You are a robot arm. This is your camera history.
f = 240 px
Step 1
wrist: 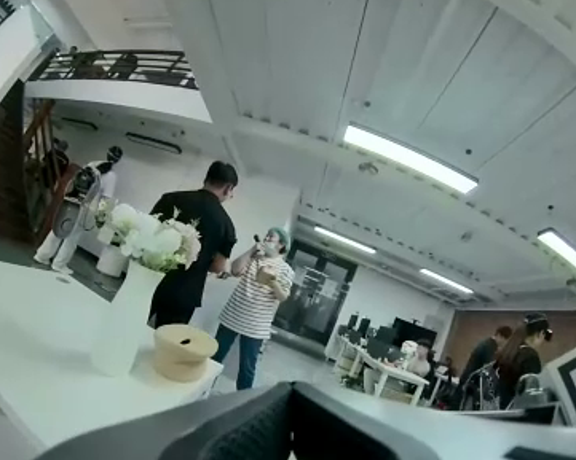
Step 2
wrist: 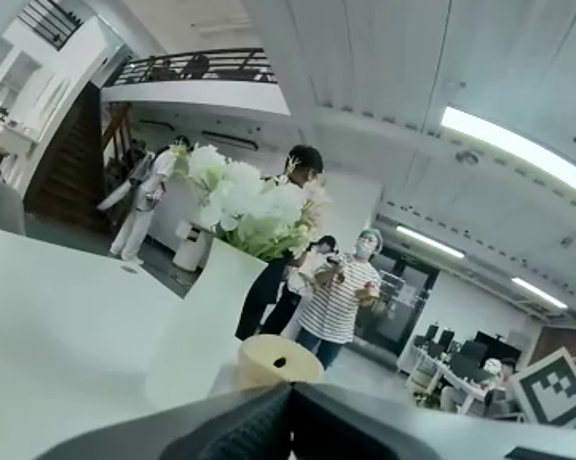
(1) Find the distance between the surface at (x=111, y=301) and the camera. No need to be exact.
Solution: 44 centimetres.
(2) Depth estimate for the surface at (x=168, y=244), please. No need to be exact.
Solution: 373 centimetres.
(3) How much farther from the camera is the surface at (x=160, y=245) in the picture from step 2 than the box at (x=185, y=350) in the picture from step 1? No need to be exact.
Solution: 329 centimetres.
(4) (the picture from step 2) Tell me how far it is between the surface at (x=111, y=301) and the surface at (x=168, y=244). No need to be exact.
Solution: 365 centimetres.
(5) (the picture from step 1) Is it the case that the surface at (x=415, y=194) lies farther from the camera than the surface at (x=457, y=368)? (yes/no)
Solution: No.
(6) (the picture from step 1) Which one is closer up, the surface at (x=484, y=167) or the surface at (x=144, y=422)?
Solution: The surface at (x=144, y=422).
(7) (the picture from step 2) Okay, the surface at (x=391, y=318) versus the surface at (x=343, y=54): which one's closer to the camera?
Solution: The surface at (x=343, y=54).
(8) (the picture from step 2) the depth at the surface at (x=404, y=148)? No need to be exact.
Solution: 260 centimetres.
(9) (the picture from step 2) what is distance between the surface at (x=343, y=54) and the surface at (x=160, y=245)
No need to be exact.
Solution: 369 centimetres.
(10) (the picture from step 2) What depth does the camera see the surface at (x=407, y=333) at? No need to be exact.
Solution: 387 centimetres.
